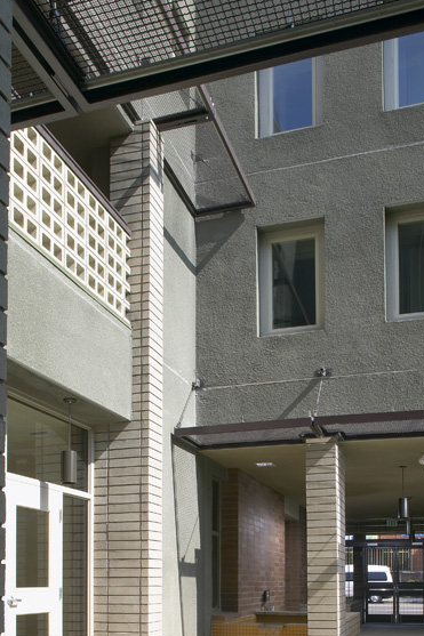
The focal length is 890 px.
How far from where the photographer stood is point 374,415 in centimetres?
964

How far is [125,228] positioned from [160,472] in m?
2.69

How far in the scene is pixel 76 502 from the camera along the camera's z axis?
9.21 metres

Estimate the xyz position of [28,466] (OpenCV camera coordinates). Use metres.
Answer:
(-1.67, 1.35, 8.20)

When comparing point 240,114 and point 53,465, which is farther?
point 240,114

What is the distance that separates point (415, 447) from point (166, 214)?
4.28m

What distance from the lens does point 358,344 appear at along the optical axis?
429 inches

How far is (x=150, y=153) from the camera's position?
9.97 metres

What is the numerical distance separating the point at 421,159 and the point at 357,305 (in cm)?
202

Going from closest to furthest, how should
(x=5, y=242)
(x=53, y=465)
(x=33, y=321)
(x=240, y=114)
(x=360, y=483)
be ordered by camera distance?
1. (x=5, y=242)
2. (x=33, y=321)
3. (x=53, y=465)
4. (x=240, y=114)
5. (x=360, y=483)

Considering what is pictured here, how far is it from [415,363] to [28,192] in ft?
17.5

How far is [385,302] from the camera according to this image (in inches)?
431

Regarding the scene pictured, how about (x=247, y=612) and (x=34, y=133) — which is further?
(x=247, y=612)

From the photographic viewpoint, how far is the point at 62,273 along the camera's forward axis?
7837 millimetres

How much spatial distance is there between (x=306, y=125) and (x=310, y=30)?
28.9ft

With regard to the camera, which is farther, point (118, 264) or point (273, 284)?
point (273, 284)

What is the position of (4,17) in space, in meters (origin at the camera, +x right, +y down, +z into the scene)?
(-0.62, -0.90, 2.63)

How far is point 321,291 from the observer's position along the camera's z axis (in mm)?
11416

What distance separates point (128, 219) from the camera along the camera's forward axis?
998 cm

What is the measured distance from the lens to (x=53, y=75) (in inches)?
137

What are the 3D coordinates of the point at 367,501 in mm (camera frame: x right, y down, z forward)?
(3263, 3854, 18770)

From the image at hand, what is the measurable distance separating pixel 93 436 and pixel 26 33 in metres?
6.82

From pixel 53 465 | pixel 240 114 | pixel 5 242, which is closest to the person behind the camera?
pixel 5 242
